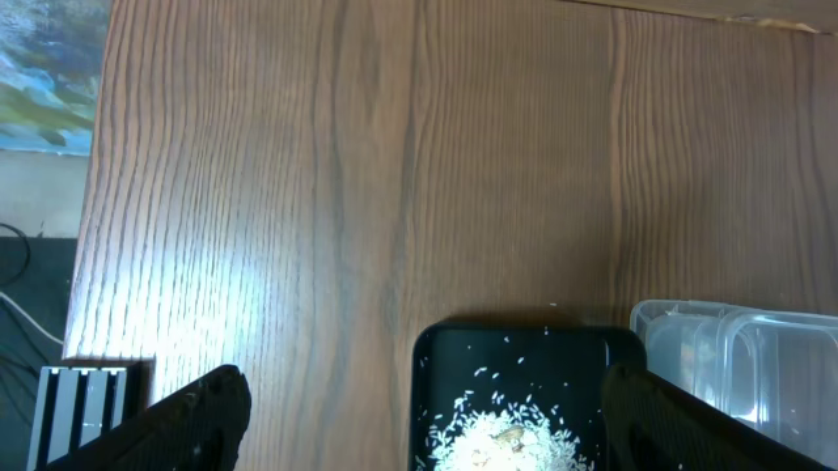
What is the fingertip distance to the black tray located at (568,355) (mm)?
Roughly 311 mm.
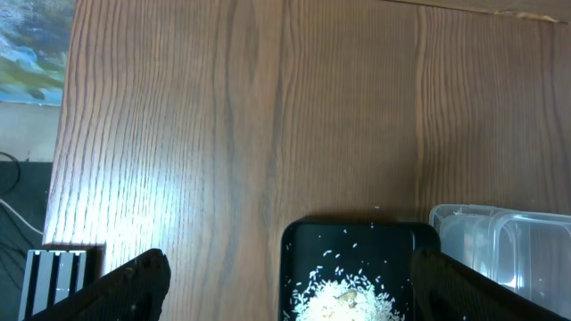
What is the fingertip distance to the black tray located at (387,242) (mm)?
Roughly 312 mm.
